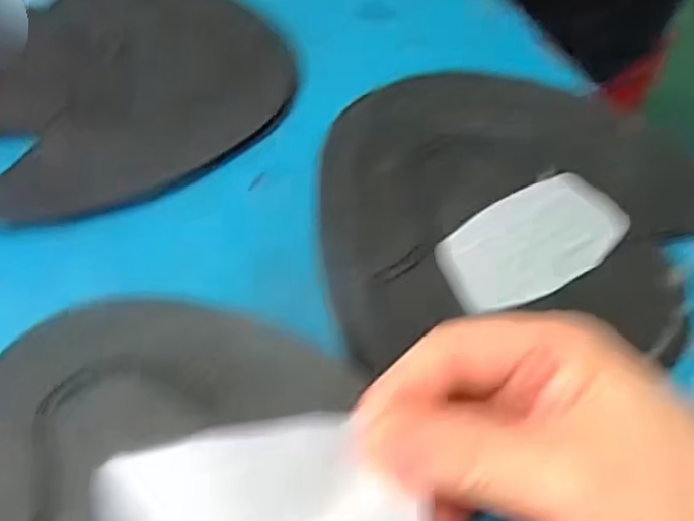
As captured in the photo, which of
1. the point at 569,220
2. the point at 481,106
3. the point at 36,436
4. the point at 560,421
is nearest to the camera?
the point at 560,421

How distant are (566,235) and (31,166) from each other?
0.916 ft

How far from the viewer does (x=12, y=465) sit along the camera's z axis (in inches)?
10.42

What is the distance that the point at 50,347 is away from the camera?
0.294 metres

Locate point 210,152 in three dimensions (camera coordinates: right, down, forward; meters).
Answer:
(-0.075, -0.059, 0.378)

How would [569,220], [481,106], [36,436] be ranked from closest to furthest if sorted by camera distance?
[36,436] < [569,220] < [481,106]

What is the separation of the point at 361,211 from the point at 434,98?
9.2 centimetres

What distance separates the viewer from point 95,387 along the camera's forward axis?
28.7 centimetres

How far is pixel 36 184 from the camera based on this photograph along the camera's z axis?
361 mm

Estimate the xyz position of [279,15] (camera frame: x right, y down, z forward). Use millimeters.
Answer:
(-42, -152, 430)

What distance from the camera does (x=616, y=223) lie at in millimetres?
351

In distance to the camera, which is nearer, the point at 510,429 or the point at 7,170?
the point at 510,429

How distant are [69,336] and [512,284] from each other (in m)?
0.202

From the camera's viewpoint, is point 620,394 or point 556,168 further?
point 556,168

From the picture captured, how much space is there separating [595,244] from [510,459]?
18.6 centimetres

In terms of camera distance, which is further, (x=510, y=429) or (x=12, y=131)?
(x=12, y=131)

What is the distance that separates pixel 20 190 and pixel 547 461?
0.297 m

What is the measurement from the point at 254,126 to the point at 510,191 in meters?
0.144

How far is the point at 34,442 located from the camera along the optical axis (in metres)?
0.271

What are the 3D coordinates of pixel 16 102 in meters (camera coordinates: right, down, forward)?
(-0.184, -0.088, 0.381)

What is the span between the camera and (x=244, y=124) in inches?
15.21

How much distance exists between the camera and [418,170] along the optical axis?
365 millimetres

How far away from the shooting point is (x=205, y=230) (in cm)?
35.8
